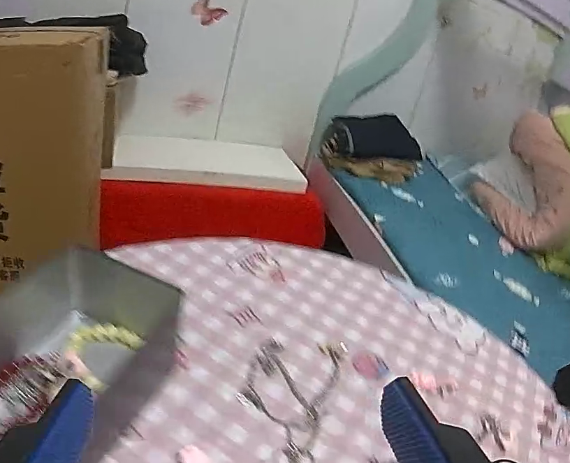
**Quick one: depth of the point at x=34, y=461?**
About 67 millimeters

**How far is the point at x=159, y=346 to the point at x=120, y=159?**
About 1180 millimeters

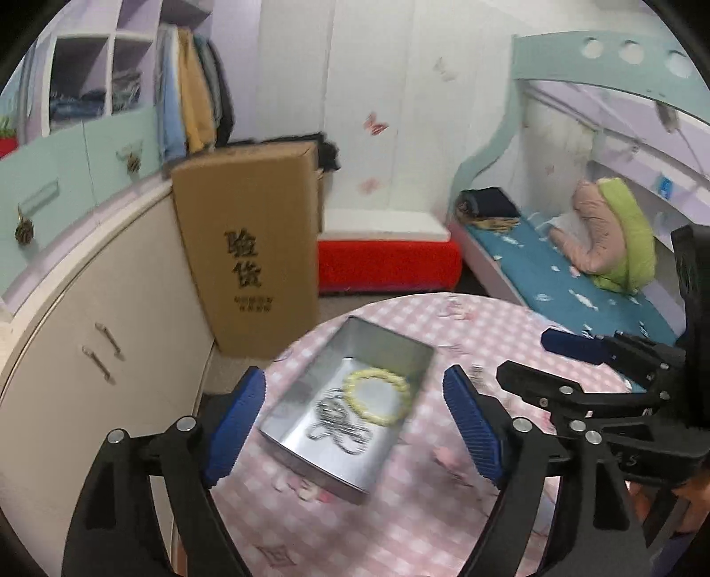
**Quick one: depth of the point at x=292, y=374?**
About 287 millimeters

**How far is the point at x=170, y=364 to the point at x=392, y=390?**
About 773 millimeters

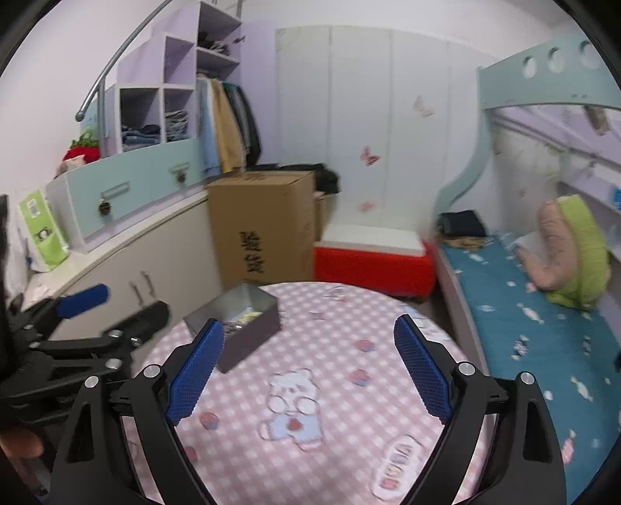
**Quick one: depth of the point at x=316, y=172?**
About 1298 millimeters

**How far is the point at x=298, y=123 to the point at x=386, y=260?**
About 1059 millimeters

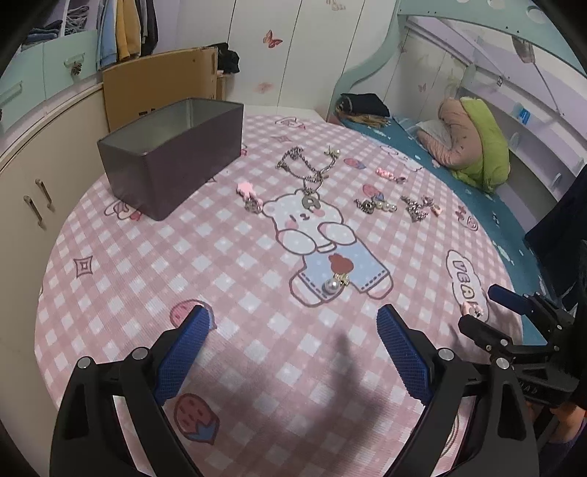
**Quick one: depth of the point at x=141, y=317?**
About 123 millimeters

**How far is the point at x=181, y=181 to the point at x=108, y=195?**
About 106 millimeters

